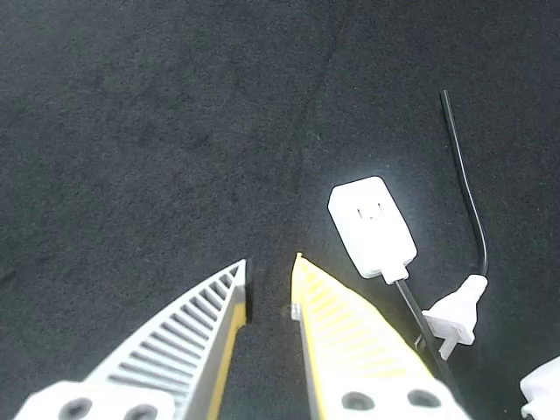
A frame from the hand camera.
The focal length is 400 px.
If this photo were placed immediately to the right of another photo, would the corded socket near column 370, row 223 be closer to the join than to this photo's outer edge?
no
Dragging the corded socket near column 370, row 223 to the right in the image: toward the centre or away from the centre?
away from the centre
